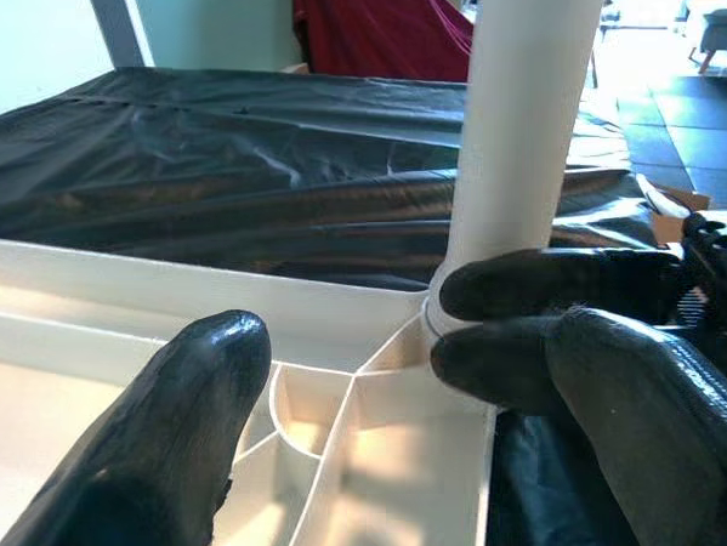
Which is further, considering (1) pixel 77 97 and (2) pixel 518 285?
(1) pixel 77 97

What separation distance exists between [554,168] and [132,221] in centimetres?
26.6

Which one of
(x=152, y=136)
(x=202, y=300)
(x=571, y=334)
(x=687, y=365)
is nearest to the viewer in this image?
(x=687, y=365)

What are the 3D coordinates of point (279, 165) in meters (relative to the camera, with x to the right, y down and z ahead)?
(-0.064, -0.083, 0.383)

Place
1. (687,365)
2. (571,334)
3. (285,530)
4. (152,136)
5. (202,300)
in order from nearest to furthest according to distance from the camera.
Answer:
(687,365) → (571,334) → (285,530) → (202,300) → (152,136)

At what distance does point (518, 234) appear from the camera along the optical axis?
6.11 inches

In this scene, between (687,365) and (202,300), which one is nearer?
(687,365)

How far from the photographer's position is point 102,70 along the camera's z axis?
72.1 cm

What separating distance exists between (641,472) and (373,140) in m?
0.382

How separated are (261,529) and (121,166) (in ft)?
1.093

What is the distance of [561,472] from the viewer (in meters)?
0.175

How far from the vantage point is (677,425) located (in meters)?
0.063

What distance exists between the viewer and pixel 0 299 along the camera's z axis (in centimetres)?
23.9

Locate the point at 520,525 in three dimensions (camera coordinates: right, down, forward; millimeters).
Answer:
(52, 84, 161)

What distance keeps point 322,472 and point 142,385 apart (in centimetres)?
9.6

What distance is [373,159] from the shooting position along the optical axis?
0.392 metres

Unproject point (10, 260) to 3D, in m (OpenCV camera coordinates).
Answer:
(-0.166, -0.006, 0.233)

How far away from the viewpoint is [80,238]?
306 mm

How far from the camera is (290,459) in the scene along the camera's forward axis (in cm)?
15.9

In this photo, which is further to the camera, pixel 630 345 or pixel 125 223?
pixel 125 223

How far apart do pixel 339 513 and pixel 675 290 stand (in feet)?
0.439

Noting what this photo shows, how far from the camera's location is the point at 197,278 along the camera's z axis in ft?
0.692

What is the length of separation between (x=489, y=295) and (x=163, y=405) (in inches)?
4.42
